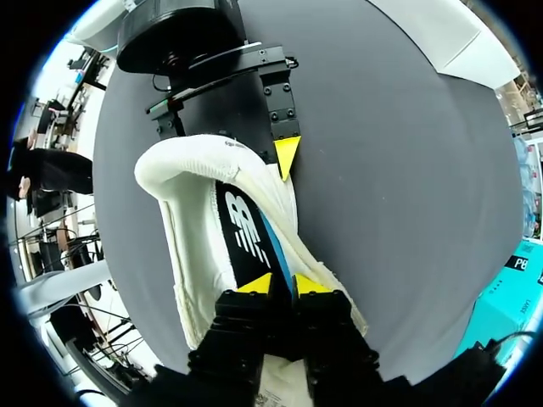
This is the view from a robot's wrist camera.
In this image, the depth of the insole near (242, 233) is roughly 0.122 m.
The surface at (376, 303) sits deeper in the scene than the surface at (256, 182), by 0.075 m.
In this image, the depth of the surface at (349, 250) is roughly 0.165 m.
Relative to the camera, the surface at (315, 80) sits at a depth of 0.158 m.
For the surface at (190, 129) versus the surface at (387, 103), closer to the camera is the surface at (387, 103).
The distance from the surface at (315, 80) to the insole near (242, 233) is 0.175 m.
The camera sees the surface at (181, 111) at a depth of 0.177 m.
